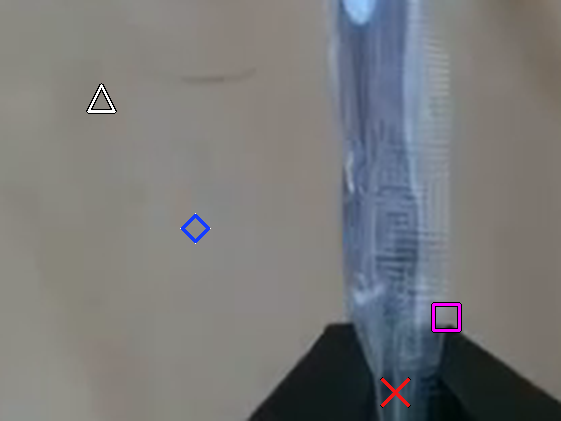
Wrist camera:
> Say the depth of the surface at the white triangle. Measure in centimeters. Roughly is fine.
20 cm
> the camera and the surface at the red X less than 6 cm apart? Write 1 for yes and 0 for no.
0
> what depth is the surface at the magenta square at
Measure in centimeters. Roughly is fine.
15 cm
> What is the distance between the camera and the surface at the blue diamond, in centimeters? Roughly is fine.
18 cm
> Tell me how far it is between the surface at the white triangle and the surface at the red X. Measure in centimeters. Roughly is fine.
12 cm
